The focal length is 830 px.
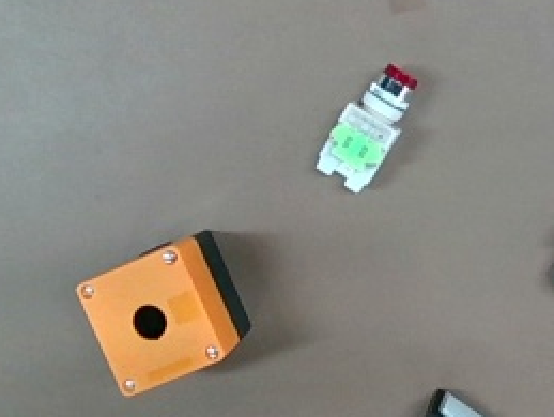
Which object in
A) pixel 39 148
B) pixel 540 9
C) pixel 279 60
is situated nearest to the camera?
pixel 540 9

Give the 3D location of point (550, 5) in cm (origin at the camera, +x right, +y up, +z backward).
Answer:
(17.5, 13.1, -50.7)

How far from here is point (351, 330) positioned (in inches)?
22.46

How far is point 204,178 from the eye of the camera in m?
0.579

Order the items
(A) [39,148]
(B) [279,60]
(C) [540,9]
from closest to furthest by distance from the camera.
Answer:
(C) [540,9], (B) [279,60], (A) [39,148]

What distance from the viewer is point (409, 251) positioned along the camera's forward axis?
553mm

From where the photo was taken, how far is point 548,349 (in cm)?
54.1

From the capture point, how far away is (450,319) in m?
0.553

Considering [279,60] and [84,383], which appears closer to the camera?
[279,60]

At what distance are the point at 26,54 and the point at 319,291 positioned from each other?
0.257 metres

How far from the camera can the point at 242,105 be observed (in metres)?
0.565

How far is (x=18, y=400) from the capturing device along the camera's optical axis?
24.99 inches

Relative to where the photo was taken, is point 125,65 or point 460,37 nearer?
point 460,37

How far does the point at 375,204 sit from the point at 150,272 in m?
0.149

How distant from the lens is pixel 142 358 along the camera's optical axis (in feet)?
1.768

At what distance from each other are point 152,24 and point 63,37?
0.207 feet

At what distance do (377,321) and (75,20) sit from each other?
0.945 feet

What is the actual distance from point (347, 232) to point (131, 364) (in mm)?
158

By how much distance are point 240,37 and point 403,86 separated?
0.116m

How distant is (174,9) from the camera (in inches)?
22.28

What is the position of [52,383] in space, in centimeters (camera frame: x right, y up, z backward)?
(-15.4, -12.2, -62.7)

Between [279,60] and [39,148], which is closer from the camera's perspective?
[279,60]

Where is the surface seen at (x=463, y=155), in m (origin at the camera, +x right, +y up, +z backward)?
(0.123, 0.035, -0.535)
